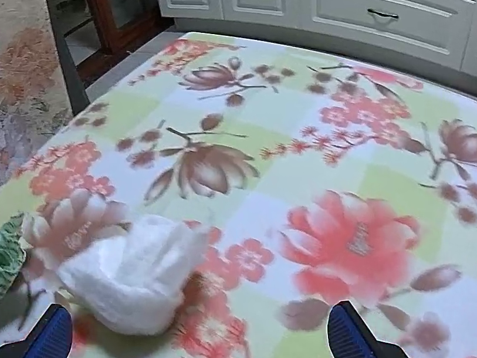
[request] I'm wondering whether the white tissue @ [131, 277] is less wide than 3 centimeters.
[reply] No
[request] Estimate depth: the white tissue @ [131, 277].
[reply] About 143 millimeters
